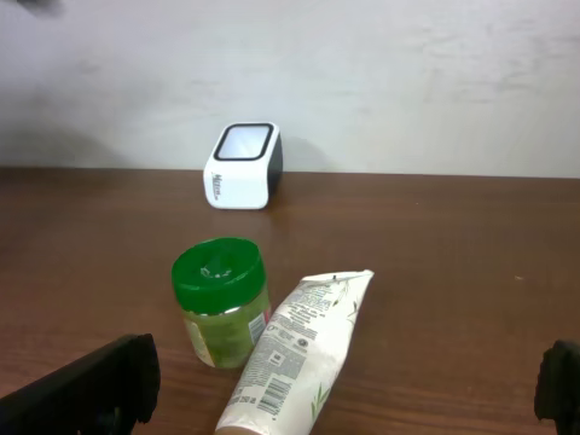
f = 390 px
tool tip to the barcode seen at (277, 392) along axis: 9.9 cm
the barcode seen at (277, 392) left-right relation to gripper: left
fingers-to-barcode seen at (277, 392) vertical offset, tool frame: 12.4 cm down
